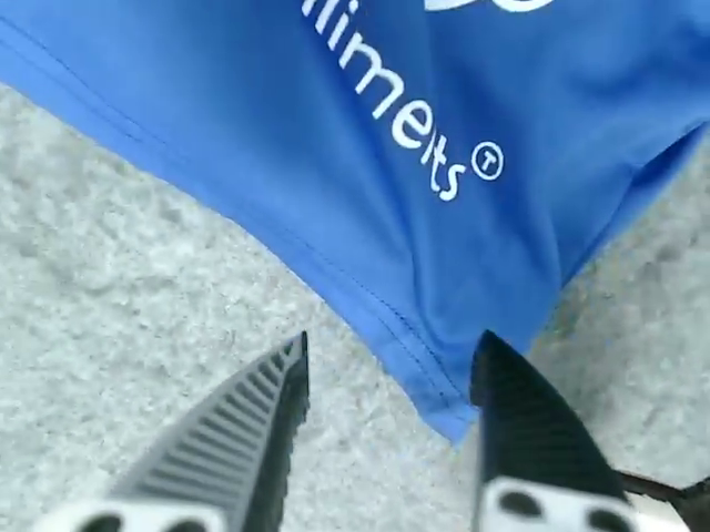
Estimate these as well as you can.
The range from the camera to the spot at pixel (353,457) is 9.1 in.
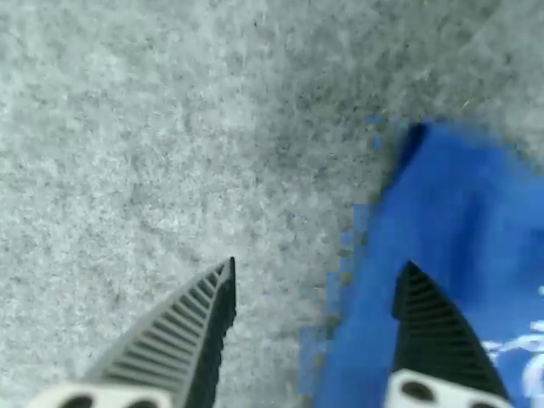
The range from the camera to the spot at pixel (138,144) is 5.4 in.
